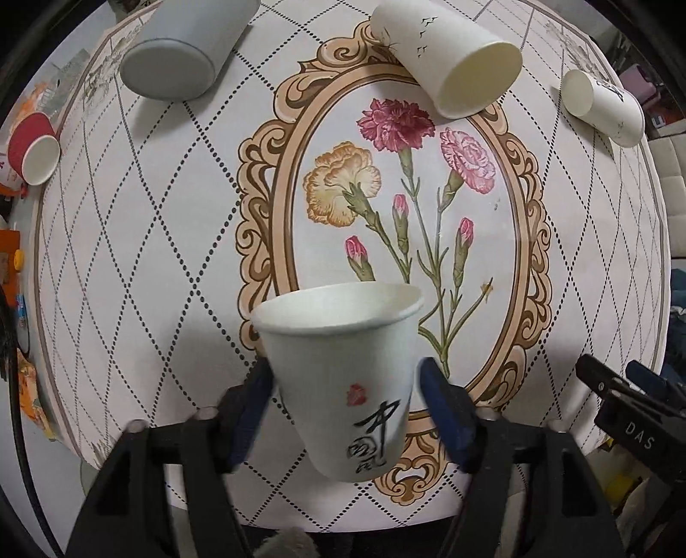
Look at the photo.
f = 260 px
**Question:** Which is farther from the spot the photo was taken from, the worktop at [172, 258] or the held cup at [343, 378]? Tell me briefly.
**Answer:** The worktop is farther.

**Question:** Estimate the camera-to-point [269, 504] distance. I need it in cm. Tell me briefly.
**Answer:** Its depth is about 15.9 centimetres.

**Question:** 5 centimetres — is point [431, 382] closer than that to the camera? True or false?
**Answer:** False.

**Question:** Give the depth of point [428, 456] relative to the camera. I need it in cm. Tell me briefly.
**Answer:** Around 15.7 centimetres.

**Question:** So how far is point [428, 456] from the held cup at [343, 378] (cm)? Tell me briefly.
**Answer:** About 13.2 centimetres, straight-line.

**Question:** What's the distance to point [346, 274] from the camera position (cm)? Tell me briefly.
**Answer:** Close to 14.8 centimetres.

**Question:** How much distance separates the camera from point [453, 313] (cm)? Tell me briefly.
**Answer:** That's 15.0 centimetres.

